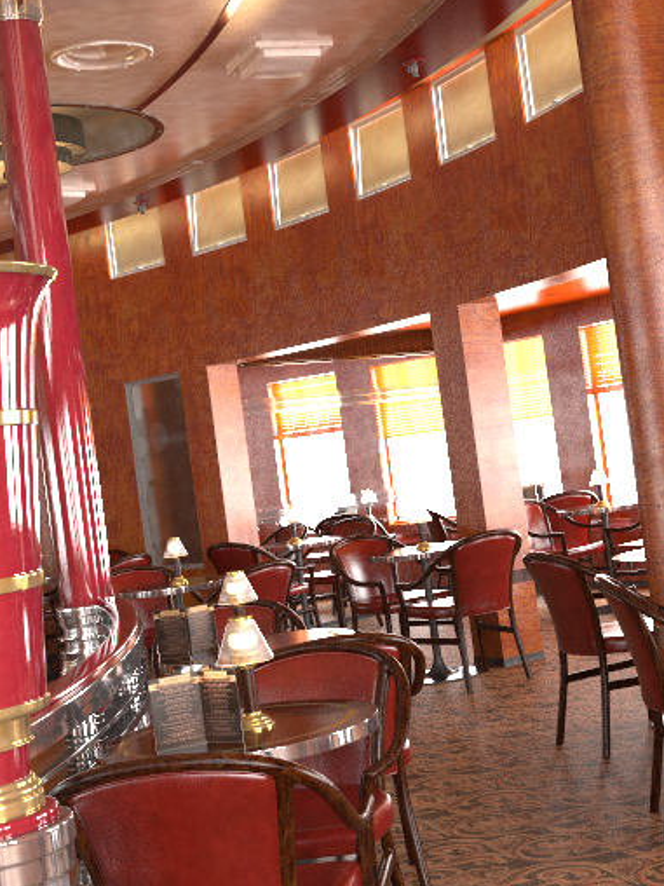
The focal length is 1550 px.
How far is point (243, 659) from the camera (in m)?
3.44
